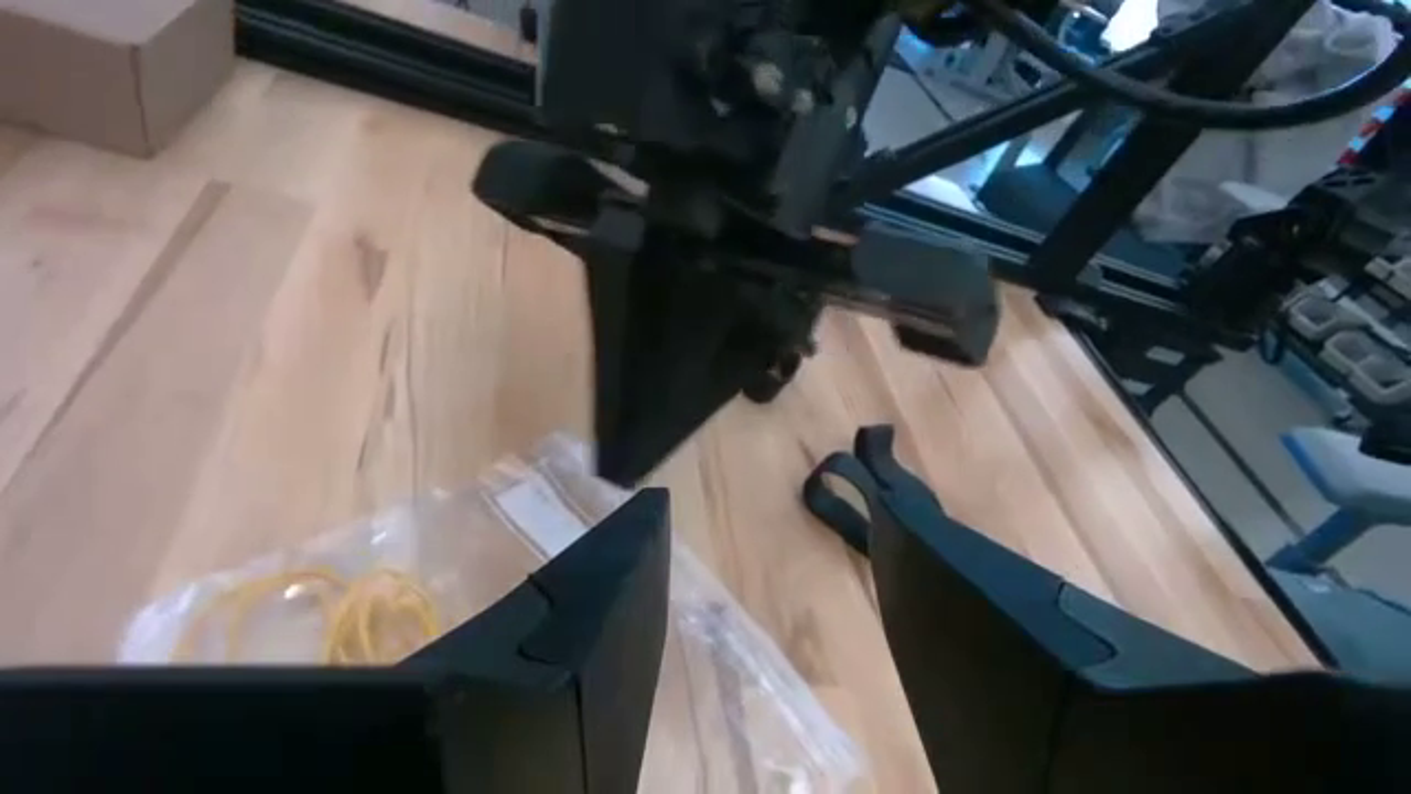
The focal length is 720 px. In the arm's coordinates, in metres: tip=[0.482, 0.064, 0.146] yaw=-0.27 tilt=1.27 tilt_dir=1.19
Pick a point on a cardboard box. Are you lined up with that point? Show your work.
Cardboard box: at (115, 65)
Where the gripper would land if it went straight down: below the image
Offset right in the image ≈ -0.239 m
Offset up in the image ≈ 0.229 m
Image right, in the arm's axes = (cos(yaw), sin(yaw)) = (cos(-0.27), sin(-0.27)) = (0.964, -0.267)
Image up, in the arm's axes = (-sin(yaw), cos(yaw)) = (0.267, 0.964)
Move = offset right × image right + offset up × image up = -0.239 × (0.964, -0.267) + 0.229 × (0.267, 0.964) = (-0.169, 0.285) m
New position = tip + move = (0.482, 0.064) + (-0.169, 0.285) = (0.313, 0.349) m
Length of the move = √((-0.169)² + 0.285²) = 0.331 m
Lined up (within 0.02 m)? 0.331 ≥ 0.02, so no
